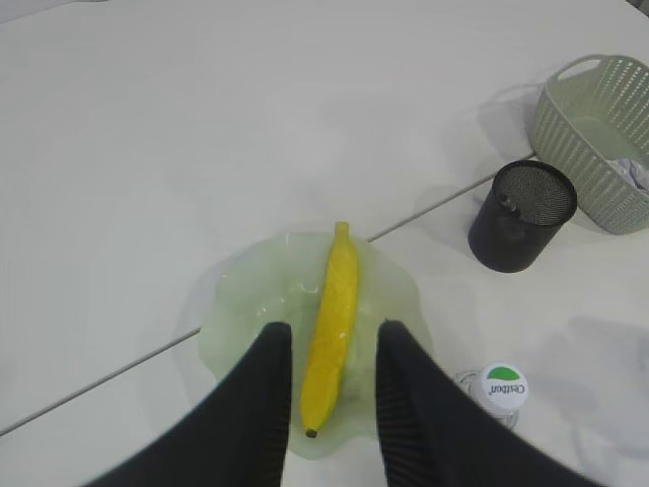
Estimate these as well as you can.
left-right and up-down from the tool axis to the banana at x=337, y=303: right by 1 centimetre, down by 18 centimetres
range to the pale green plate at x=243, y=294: 52 centimetres
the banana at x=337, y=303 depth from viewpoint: 50 centimetres
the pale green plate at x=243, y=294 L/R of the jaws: left
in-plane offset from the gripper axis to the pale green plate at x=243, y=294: left by 9 centimetres, down by 18 centimetres
